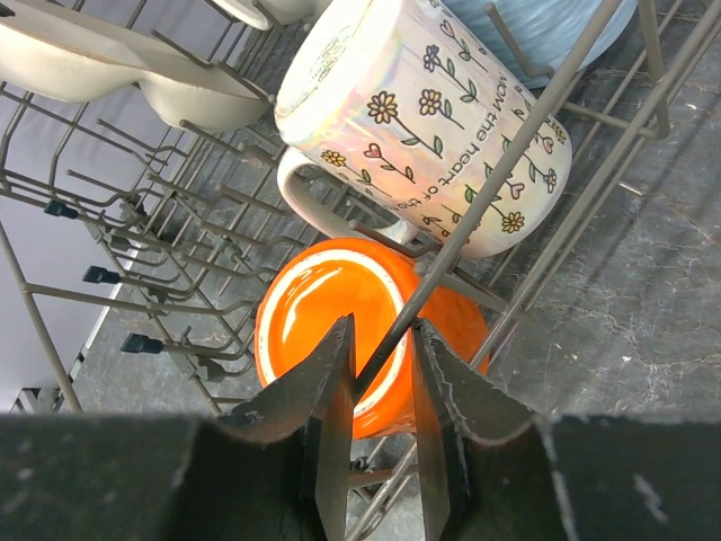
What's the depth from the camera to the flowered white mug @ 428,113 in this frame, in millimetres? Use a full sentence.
The flowered white mug @ 428,113 is at a depth of 188 mm.
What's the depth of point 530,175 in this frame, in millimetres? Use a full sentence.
Point 530,175 is at a depth of 214 mm.
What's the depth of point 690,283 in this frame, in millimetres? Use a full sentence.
Point 690,283 is at a depth of 239 mm.
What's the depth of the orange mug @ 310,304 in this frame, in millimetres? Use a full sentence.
The orange mug @ 310,304 is at a depth of 206 mm.
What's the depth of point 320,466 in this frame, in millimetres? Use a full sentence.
Point 320,466 is at a depth of 66 mm.
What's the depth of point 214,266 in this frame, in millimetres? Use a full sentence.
Point 214,266 is at a depth of 440 mm.
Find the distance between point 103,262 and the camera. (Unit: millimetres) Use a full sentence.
Point 103,262 has a depth from the camera of 591 mm.
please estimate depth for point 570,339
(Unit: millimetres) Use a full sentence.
The photo places point 570,339 at a depth of 266 mm.
